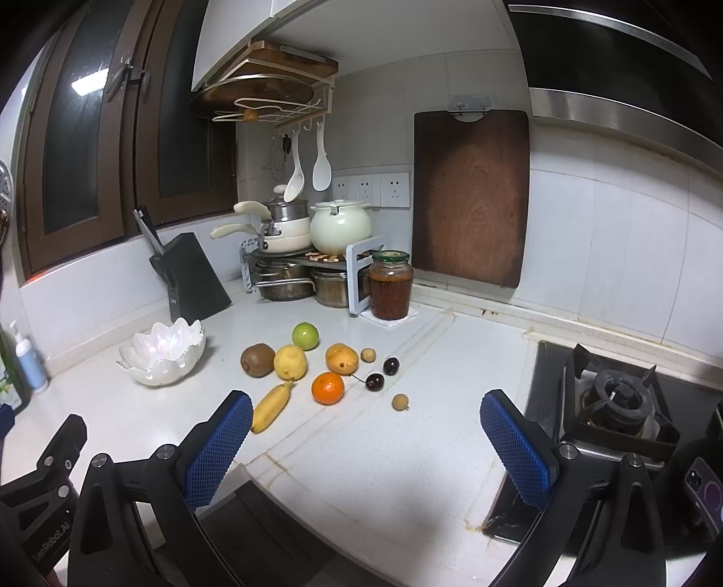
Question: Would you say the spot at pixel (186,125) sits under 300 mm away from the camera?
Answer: Nope.

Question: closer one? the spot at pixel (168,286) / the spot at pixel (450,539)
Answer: spot at pixel (450,539)

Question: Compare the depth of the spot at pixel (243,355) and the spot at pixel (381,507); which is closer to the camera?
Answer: spot at pixel (381,507)

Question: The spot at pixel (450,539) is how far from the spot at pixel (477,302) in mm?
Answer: 534

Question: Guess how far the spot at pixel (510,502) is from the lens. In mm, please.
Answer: 211

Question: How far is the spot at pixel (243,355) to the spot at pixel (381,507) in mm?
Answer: 325

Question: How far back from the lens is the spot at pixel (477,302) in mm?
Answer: 630

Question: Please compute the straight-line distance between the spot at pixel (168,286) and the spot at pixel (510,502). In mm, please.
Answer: 822

